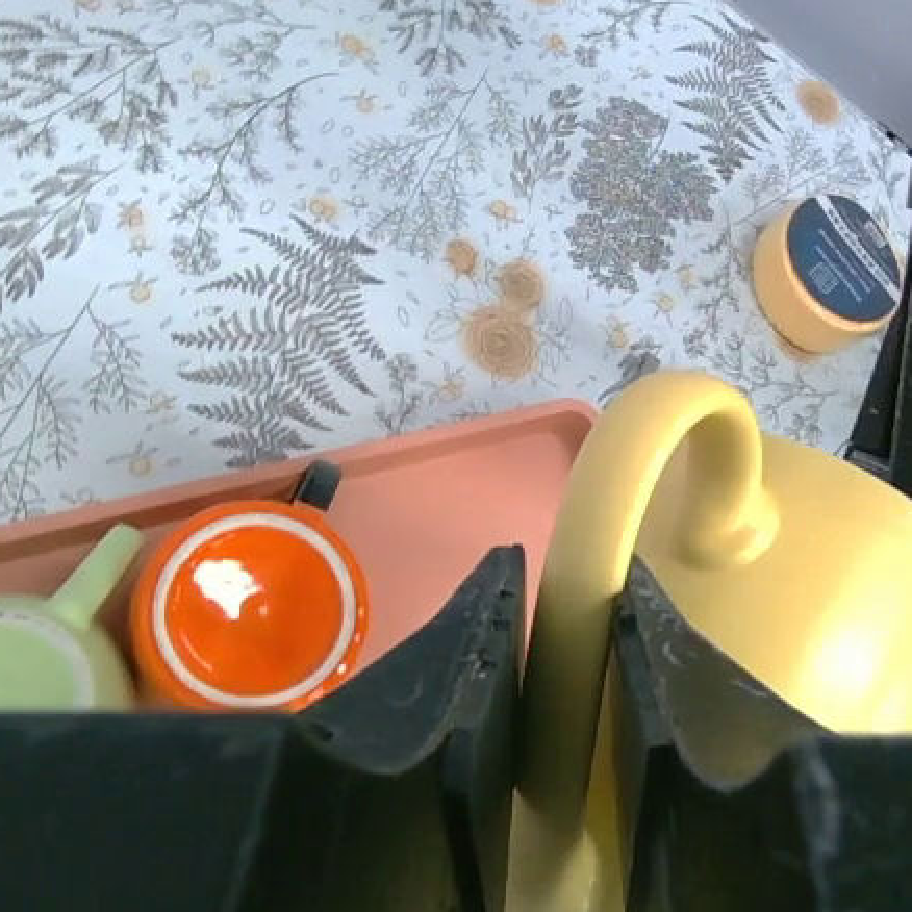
**With the picture turned half a revolution, where would the green mug at x=11, y=654 lie relative to the gripper, right or left?**
Right.

**Which way does the green mug at x=11, y=654 slide in the picture if it's pulled toward the orange mug at x=250, y=615, left or right?**
Right.

**Which side of the orange mug at x=250, y=615 would you tap to send it toward the middle of the picture, right or left?**
Left.

